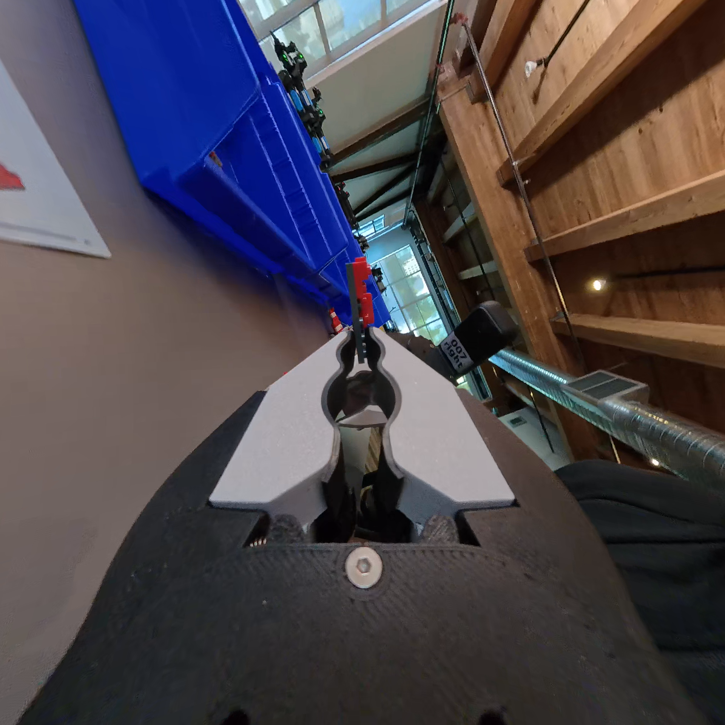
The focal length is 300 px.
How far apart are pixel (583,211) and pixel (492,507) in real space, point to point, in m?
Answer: 4.77 m
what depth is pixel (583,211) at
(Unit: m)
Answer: 3.62 m
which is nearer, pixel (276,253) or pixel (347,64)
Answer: Pixel (276,253)
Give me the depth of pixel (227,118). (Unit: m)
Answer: 0.18 m
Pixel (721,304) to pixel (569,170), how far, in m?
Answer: 2.11 m
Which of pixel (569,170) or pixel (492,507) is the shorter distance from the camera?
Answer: Pixel (492,507)
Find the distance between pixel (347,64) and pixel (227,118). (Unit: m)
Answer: 4.72 m
